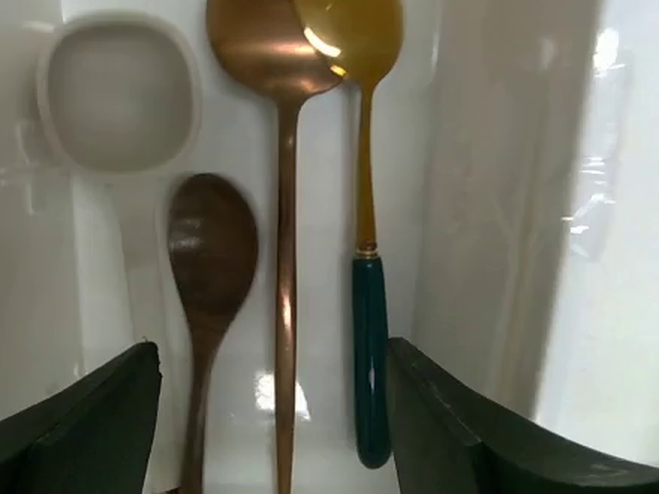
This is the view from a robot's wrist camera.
is the white spoon at [117, 86] further away than 110mm from cam
Write 1 for yes and 0 for no. 1
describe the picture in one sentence Two dark gripper fingers reach in over a white container holding a white scoop-like spoon, a dark brown spoon, a copper spoon and a gold spoon with a teal handle.
What's the distance to the small brown spoon at [211, 235] from the camera position, in millimetres? Tell me briefly. About 185mm.
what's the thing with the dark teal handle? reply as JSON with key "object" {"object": "spoon"}
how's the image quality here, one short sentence It's a bit soft and blurry, with some bright glare on shiny surfaces.
